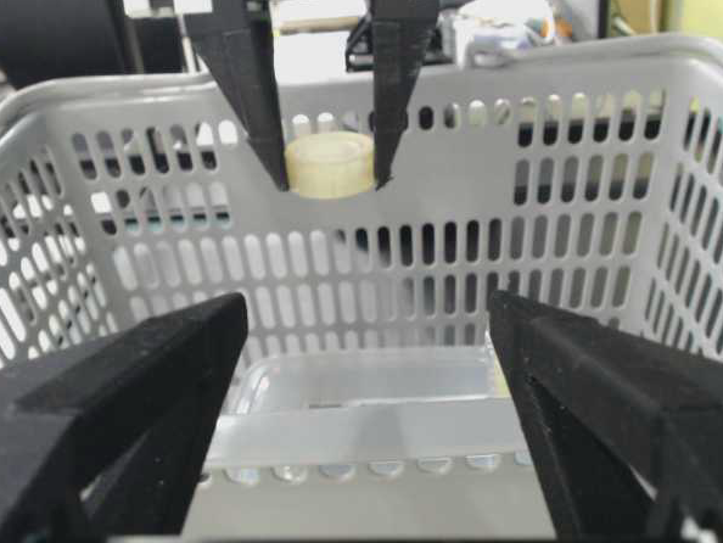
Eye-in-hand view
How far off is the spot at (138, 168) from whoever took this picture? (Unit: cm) Approximately 40.1 cm
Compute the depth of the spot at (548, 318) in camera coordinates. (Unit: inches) Approximately 5.1 in
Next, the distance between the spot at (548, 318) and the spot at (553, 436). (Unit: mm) Approximately 20 mm
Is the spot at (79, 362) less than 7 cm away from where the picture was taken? No
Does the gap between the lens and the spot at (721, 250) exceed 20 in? No
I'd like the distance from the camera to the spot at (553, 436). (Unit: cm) Approximately 13.1 cm
